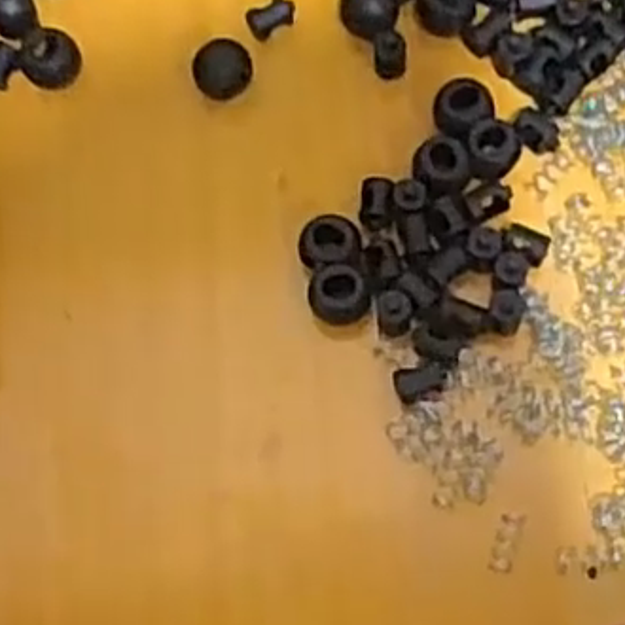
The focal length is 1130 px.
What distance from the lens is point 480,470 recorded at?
0.996 ft

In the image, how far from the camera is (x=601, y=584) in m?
0.29

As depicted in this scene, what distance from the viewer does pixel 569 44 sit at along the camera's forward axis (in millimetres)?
342

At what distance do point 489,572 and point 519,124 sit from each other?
0.13m

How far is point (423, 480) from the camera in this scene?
12.00 inches

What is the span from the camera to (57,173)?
354 millimetres

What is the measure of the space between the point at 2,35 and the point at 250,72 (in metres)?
0.08

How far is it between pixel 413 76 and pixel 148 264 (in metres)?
0.10

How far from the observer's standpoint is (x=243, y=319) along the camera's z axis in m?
0.33

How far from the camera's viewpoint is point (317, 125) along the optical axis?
0.35 m

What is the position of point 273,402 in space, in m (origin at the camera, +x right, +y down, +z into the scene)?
(-0.011, 0.025, 0.317)

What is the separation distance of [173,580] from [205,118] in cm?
14.2

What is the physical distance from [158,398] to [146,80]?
104 mm

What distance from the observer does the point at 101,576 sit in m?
0.30

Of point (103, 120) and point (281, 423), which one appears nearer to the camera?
point (281, 423)

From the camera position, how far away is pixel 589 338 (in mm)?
314

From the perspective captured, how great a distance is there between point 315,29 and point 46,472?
6.26 inches

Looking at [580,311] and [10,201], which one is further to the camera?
[10,201]

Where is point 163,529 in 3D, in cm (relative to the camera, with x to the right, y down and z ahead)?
(-4.0, 5.9, 30.6)

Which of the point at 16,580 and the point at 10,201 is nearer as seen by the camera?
the point at 16,580

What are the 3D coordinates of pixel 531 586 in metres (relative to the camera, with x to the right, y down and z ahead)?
(0.058, 0.073, 0.291)
